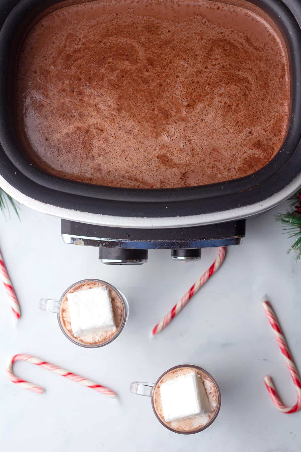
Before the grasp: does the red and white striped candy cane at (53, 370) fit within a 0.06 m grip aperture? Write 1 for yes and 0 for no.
1
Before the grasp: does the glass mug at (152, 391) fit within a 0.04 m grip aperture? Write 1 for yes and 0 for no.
0
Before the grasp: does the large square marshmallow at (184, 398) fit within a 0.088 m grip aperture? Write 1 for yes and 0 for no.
1
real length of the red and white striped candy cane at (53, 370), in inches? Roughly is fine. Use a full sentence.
The object referred to as the red and white striped candy cane at (53, 370) is roughly 5 in long.
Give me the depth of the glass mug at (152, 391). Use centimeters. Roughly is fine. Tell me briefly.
The glass mug at (152, 391) sits 60 cm from the camera.
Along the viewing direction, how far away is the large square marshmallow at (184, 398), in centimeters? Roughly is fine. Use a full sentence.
Along the camera's viewing axis, the large square marshmallow at (184, 398) is 56 cm out.
